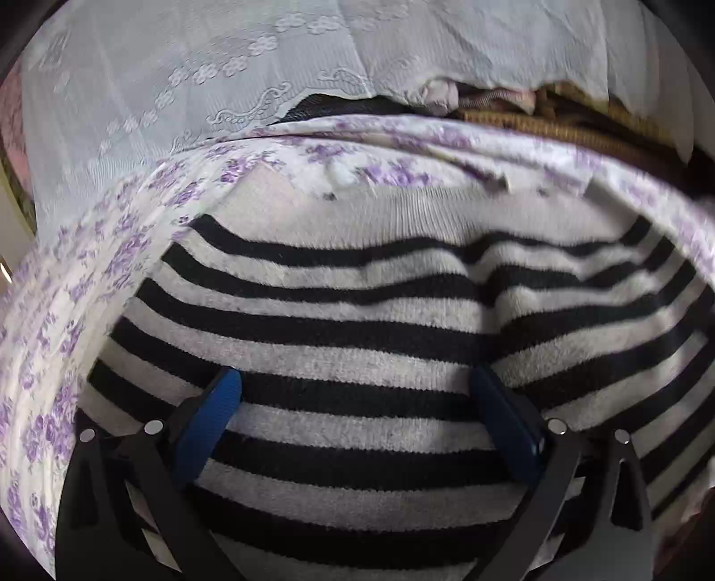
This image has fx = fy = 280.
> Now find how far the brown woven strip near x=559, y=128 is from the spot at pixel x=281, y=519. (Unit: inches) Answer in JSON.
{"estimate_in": 23.9}
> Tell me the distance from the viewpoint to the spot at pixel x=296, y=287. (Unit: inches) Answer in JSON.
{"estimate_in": 5.8}
